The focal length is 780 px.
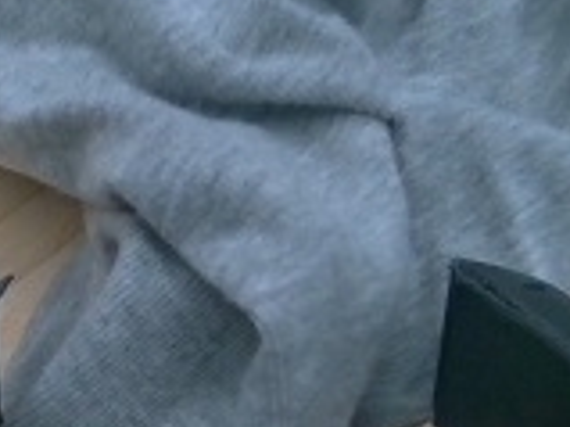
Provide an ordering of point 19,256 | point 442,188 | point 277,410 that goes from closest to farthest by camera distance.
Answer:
point 277,410, point 442,188, point 19,256

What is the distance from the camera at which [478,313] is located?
8.9cm

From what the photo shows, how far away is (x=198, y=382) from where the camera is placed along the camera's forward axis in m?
0.085

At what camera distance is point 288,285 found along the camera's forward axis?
0.263 ft

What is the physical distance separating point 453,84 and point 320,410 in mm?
50

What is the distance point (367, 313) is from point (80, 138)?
4.0cm

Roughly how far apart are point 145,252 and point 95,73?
31mm

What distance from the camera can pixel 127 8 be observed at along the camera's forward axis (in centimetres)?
9.8

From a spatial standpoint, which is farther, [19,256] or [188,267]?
[19,256]

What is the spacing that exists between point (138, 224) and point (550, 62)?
0.060 metres

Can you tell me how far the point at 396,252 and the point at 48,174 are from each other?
4.2cm

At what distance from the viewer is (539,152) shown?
0.104 m

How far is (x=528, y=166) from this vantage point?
4.09 inches

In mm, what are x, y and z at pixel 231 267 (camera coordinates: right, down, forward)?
(-6, 6, 81)

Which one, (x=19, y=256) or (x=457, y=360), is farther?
(x=19, y=256)

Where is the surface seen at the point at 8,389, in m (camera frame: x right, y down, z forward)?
(-0.035, 0.022, 0.093)

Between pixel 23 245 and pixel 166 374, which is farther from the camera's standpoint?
pixel 23 245

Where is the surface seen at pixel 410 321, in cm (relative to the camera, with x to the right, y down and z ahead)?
(1.5, 1.3, 9.9)

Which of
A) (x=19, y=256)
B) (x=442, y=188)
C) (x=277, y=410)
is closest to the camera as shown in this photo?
(x=277, y=410)

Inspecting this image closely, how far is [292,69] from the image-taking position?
0.088 m

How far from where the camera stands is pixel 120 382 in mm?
83

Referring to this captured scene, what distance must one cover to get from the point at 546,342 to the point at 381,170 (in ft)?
0.081

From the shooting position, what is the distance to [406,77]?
10.9 centimetres
